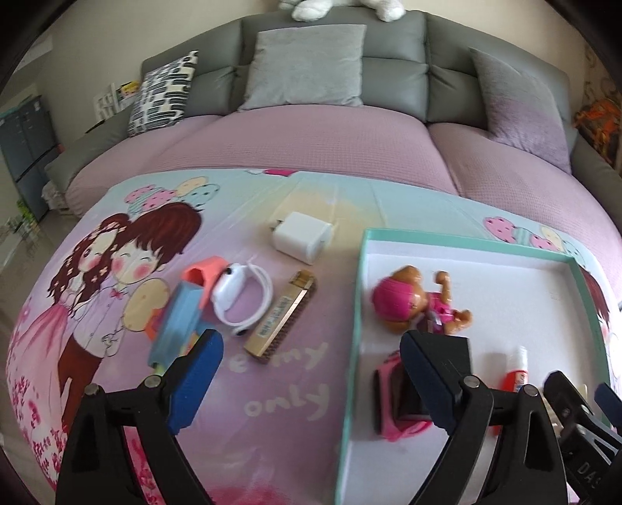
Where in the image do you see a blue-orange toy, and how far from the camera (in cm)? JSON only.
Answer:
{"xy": [182, 315], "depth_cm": 14.1}

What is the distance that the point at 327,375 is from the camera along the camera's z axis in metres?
0.160

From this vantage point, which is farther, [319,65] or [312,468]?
[319,65]

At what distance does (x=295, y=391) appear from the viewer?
15.4 centimetres

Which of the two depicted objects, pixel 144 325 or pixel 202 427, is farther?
pixel 144 325

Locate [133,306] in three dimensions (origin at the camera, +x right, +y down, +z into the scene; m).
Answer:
(-0.190, 0.042, 0.204)

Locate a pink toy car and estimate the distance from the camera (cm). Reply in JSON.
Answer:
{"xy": [393, 404], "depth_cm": 12.1}

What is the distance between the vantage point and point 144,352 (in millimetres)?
172

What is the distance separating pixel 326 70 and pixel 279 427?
83.8 cm

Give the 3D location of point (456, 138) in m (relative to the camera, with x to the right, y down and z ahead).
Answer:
(0.405, -0.356, 0.498)

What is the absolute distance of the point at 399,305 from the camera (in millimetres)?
152

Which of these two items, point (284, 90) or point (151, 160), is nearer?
point (151, 160)

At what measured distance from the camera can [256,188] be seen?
12.30 inches

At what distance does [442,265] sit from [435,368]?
15.7 cm

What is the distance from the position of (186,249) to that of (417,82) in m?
0.900

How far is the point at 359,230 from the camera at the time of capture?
0.246m

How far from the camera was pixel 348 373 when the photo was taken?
16.0 cm

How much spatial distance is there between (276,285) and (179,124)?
3.133 ft

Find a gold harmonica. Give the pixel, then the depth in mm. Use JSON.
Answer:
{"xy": [280, 318], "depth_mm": 173}

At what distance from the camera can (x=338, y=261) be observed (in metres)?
0.225

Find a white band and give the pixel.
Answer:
[241,299]

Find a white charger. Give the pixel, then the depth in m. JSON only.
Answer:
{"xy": [301, 237], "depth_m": 0.217}
